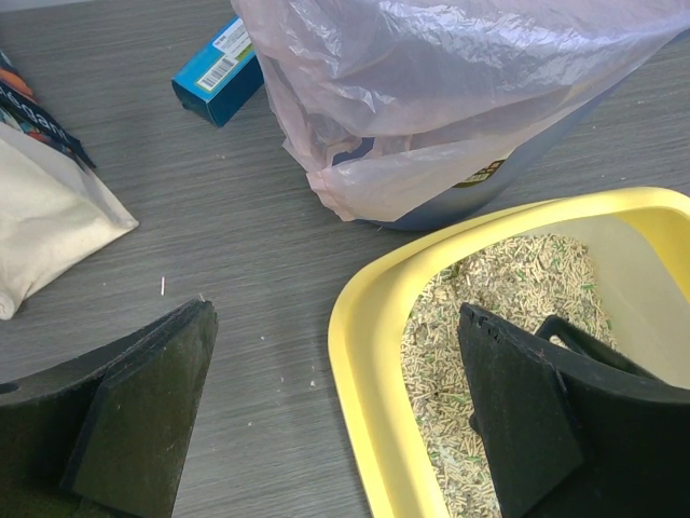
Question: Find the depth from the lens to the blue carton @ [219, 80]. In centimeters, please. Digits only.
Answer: 40.9

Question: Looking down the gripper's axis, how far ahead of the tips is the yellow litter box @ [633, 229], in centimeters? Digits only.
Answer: 13.9

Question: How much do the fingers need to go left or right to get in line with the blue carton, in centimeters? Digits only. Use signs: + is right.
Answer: -11.7

